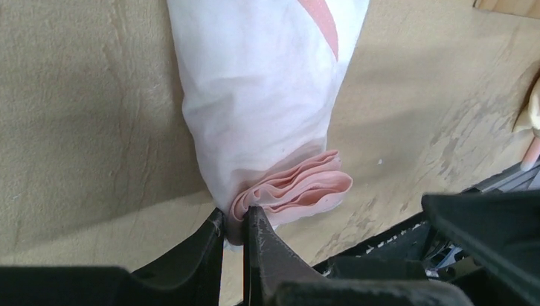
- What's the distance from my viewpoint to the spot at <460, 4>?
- Approx. 8.5 in
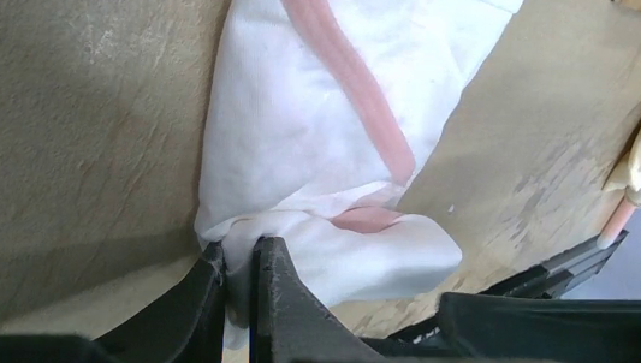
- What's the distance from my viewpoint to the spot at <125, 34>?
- Approx. 3.9 in
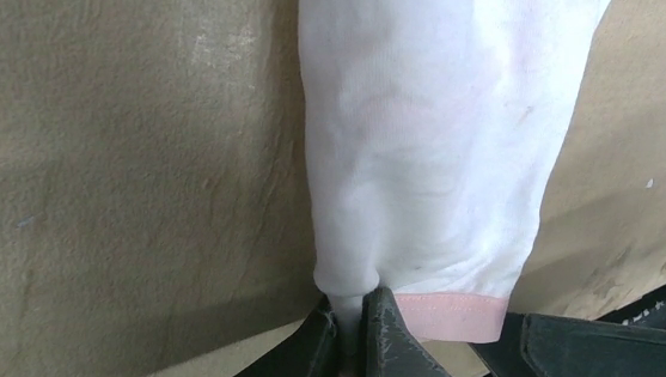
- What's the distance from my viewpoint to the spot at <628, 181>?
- Approx. 8.1 in
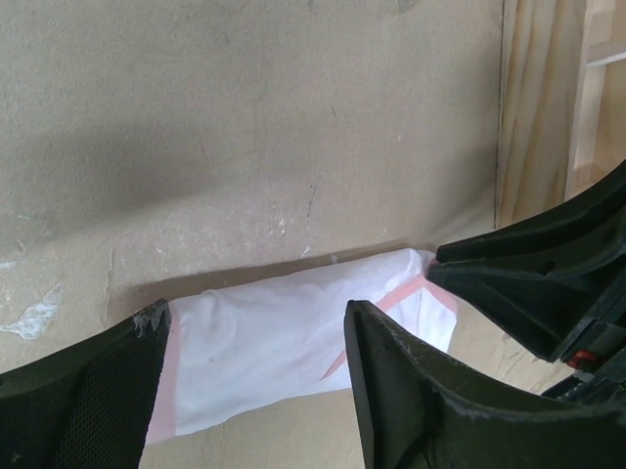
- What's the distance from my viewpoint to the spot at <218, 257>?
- Approx. 8.4 in
